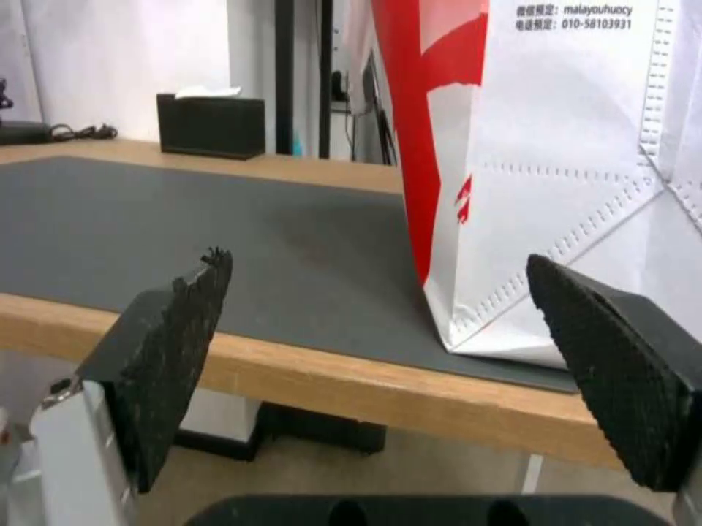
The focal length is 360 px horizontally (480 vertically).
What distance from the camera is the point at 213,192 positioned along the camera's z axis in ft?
1.883

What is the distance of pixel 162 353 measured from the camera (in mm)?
83

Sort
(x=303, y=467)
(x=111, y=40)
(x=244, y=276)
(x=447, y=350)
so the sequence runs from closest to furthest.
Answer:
(x=447, y=350), (x=244, y=276), (x=111, y=40), (x=303, y=467)

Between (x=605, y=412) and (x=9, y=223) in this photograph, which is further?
(x=9, y=223)

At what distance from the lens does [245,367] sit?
10.27 inches

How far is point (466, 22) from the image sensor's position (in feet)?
0.712

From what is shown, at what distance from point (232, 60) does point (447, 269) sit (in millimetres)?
812

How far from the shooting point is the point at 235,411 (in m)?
1.249

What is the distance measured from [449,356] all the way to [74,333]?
0.969 ft

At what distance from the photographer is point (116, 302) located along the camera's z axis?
29.9cm

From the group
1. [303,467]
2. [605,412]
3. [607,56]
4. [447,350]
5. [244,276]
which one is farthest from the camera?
[303,467]

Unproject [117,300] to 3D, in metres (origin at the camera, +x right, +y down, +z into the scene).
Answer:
(-0.203, 0.024, 0.301)

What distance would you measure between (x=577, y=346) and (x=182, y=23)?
0.983 meters

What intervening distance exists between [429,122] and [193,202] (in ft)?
1.324

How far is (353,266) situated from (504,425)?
0.194m

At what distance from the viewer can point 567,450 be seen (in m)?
0.235

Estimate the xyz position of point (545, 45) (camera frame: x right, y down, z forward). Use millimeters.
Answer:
(113, -97, 208)

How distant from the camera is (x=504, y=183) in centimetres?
23.1

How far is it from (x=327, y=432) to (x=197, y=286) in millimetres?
1313

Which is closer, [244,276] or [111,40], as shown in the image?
[244,276]

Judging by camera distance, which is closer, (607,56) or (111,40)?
(607,56)

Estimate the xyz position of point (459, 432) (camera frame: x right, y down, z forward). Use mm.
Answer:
(73, 88, 246)

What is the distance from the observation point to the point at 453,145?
9.30 inches
